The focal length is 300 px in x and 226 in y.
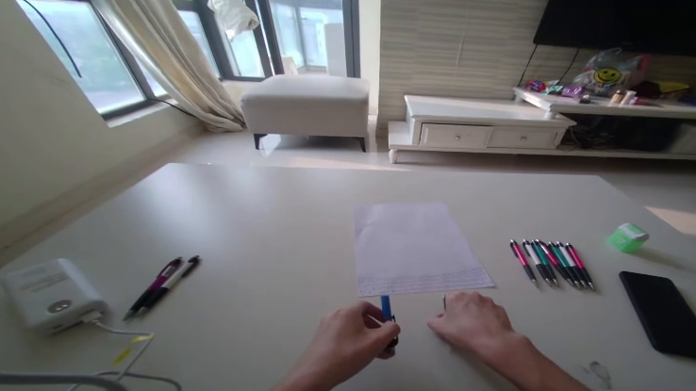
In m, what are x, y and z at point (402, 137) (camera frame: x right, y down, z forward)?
(0.365, -0.483, 1.929)

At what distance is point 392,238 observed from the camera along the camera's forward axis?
55.4cm

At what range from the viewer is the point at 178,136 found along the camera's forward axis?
2.107m

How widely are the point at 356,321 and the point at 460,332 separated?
0.114m

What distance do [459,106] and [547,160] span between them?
729 mm

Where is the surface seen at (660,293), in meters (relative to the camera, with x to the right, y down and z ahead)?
(0.483, 0.199, 0.361)

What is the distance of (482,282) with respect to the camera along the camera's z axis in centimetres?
42.4

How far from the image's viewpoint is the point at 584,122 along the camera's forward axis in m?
1.719

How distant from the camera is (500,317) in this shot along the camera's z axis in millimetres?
290

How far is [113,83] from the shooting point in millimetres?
1786

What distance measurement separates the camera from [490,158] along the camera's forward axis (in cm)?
186.3

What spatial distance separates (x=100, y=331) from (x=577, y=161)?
7.464 feet

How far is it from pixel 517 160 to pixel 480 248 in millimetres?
1642

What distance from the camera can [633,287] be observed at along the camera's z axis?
1.249ft

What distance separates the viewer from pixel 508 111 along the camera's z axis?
1826 millimetres

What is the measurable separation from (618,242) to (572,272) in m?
0.155

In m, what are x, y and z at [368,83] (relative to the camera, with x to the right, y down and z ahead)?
(0.177, -1.030, 2.242)
